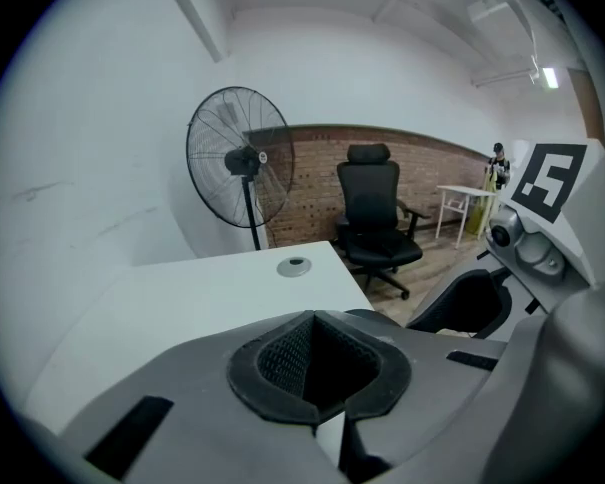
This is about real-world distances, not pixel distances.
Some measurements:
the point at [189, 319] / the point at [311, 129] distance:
180 centimetres
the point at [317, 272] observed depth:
26 centimetres
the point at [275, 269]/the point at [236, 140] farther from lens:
the point at [236, 140]
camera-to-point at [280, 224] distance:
180 centimetres
